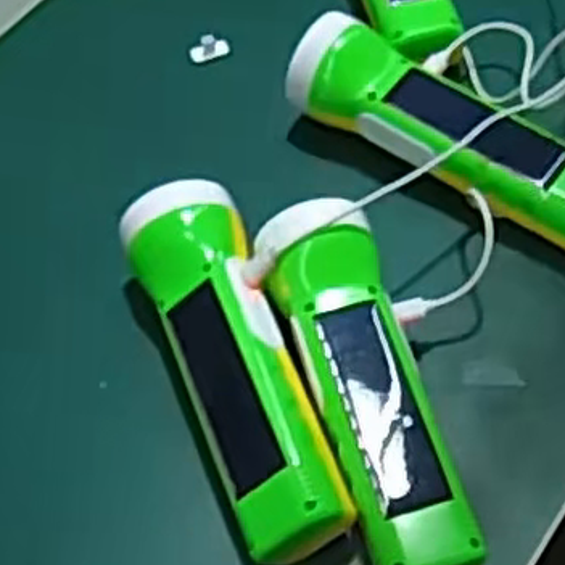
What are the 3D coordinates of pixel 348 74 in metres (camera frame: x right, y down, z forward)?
(0.033, -0.102, 0.523)

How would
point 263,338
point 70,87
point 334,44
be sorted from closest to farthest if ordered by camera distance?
point 263,338
point 334,44
point 70,87

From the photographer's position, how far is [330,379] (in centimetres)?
43.3

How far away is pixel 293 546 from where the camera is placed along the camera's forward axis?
40.5 centimetres

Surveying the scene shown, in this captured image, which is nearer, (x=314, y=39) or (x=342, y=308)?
(x=342, y=308)

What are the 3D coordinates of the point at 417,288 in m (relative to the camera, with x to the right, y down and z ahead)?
(0.064, 0.003, 0.496)

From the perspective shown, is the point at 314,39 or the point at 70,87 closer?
the point at 314,39

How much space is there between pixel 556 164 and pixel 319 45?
130mm

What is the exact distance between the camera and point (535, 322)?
0.481 metres

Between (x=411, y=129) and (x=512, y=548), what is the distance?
203 mm

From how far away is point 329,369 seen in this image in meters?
0.435

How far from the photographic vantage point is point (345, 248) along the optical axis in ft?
1.536

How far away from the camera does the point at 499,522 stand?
1.414 ft

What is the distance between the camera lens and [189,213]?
48.1cm

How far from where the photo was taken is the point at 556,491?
17.15 inches

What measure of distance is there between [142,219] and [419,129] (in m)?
0.139

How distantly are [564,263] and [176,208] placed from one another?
0.183m

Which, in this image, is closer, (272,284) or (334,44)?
(272,284)

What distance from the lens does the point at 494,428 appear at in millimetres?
453

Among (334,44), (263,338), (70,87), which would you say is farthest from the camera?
(70,87)

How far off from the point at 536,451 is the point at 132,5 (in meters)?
0.347

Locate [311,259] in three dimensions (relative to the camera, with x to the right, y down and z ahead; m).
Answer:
(0.013, -0.010, 0.465)

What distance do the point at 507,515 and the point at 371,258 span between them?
0.124 metres
